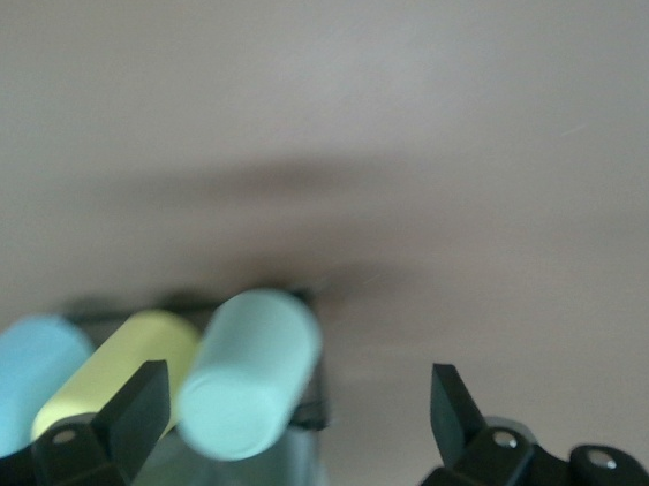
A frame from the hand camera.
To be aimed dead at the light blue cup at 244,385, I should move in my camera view down.
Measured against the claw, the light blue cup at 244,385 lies left.
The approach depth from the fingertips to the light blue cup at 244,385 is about 6.4 centimetres.
